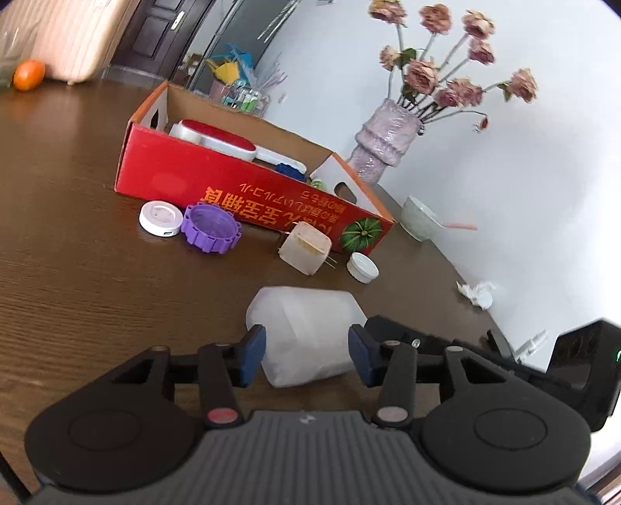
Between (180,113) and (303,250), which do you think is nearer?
(303,250)

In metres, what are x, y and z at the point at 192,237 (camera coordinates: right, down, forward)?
(-0.097, -0.019, 0.227)

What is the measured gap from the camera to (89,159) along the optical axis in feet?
0.761

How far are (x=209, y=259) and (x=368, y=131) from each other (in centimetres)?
59.9

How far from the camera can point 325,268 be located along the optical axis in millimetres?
331

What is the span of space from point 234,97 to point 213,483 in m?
2.295

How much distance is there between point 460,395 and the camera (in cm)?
6.2

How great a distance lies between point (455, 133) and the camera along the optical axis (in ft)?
2.413

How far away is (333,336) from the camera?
0.175m

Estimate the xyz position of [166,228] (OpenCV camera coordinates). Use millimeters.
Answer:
(-118, -26, 219)

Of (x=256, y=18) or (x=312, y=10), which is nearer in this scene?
(x=312, y=10)

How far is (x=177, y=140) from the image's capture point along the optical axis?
21.1 centimetres

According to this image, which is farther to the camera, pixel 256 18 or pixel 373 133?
pixel 256 18

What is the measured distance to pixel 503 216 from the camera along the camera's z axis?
602 millimetres

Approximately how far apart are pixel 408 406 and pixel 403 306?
325 millimetres

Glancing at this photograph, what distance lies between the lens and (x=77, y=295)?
14.0 centimetres

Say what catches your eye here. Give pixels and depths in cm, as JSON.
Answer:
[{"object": "white round disc", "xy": [160, 218], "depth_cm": 22.4}, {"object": "pink vase", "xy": [382, 150], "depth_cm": 67.7}, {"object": "purple ridged cap", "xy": [212, 228], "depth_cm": 24.1}, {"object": "cream plug adapter", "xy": [306, 249], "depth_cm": 28.5}, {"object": "red cardboard box", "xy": [233, 183], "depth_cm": 25.8}, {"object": "brown wooden table", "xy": [78, 280], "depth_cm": 14.6}]

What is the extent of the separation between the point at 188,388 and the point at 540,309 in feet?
2.259
